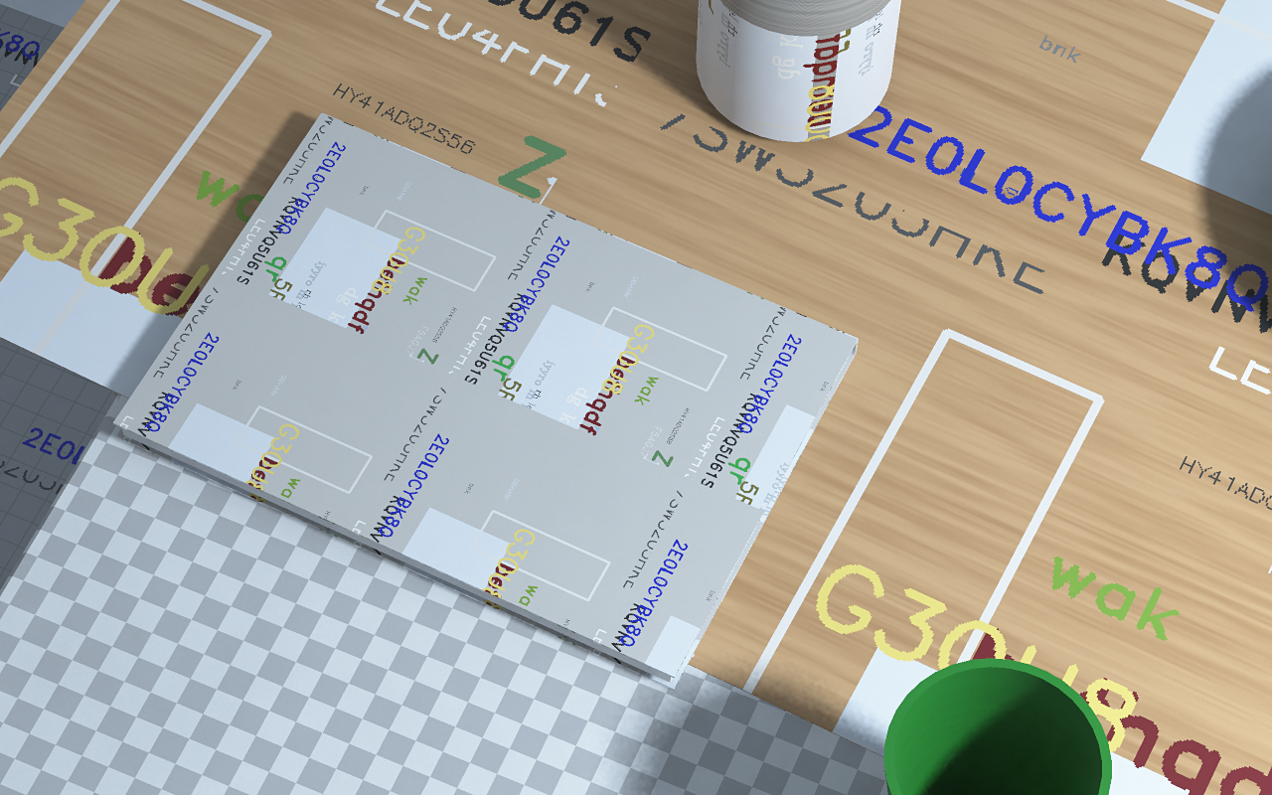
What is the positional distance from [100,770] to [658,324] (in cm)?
24.9

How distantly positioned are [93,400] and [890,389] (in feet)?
3.01

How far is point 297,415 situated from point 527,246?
10.5 centimetres

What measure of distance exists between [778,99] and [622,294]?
0.09 m

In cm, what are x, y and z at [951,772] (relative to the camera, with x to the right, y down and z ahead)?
(10.2, 12.1, 102.9)

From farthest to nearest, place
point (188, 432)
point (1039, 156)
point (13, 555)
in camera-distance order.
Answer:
point (13, 555)
point (1039, 156)
point (188, 432)

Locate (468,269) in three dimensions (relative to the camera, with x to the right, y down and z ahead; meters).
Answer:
(-0.060, -0.046, 1.139)

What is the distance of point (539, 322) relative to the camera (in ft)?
3.70

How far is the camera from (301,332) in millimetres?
1125

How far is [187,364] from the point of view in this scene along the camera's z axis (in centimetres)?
111.8

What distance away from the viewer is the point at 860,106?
3.834 ft

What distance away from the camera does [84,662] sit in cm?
107.1

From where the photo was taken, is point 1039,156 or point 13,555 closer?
point 1039,156

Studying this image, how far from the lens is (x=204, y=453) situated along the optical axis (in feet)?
3.61

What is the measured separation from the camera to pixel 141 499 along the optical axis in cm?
110.3

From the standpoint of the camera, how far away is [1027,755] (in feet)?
3.33

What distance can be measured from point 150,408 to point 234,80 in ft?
0.49

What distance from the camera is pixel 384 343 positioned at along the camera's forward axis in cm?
112.3

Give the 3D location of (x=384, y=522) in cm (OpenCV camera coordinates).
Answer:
(-8.6, 4.2, 108.7)

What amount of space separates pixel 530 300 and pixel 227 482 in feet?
0.41

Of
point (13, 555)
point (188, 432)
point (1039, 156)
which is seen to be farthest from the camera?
point (13, 555)

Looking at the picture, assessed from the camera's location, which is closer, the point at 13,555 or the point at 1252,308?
the point at 1252,308
